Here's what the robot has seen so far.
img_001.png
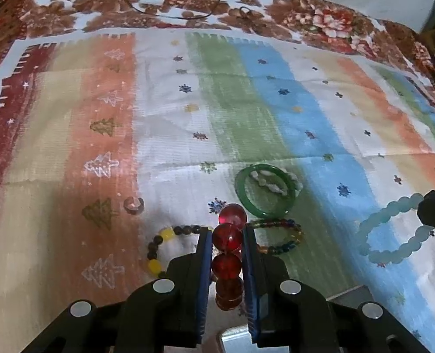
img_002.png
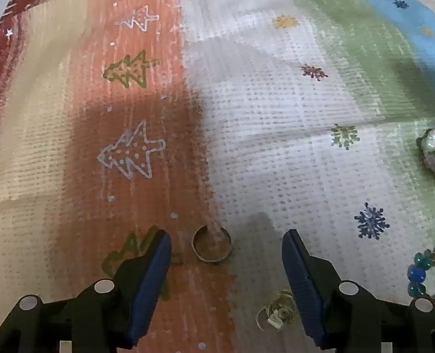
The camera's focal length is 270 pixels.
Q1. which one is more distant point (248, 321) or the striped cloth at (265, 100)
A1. The striped cloth at (265, 100).

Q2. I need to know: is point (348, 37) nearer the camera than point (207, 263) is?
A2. No.

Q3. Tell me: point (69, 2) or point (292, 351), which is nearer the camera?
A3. Point (292, 351).

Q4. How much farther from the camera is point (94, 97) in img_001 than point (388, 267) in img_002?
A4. 0.253 meters.

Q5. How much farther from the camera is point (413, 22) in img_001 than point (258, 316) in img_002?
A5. 0.874 meters.

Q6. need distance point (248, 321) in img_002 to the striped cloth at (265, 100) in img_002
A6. Approximately 0.133 meters.

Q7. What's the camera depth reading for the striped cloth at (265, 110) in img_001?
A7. Approximately 0.444 meters.

